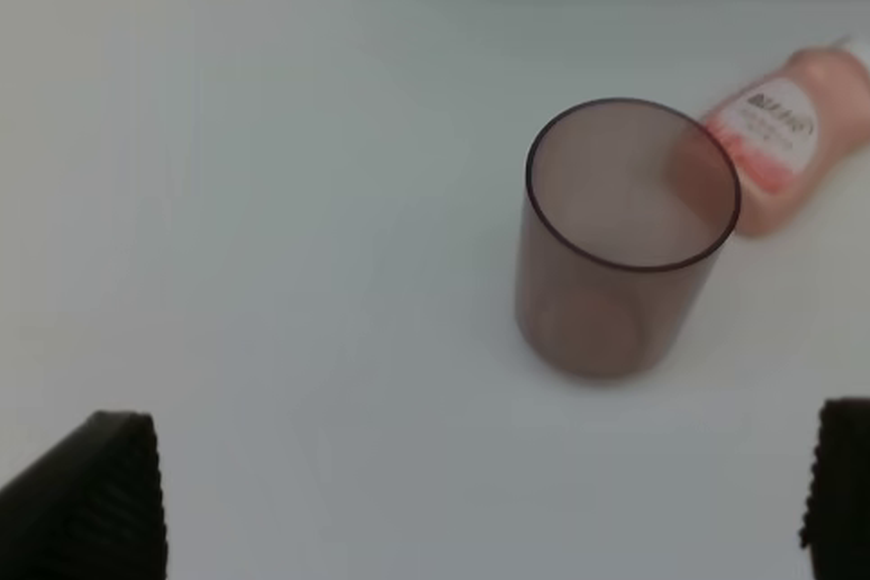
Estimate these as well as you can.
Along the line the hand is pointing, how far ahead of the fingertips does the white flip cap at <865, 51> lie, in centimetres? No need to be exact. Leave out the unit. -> 35
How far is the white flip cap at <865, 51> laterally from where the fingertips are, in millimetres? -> right by 174
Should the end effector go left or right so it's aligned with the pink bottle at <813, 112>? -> right
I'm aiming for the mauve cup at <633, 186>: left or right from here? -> right
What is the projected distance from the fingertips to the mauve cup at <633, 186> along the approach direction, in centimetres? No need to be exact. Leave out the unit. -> 25
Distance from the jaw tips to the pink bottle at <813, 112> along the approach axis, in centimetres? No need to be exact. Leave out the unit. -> 31
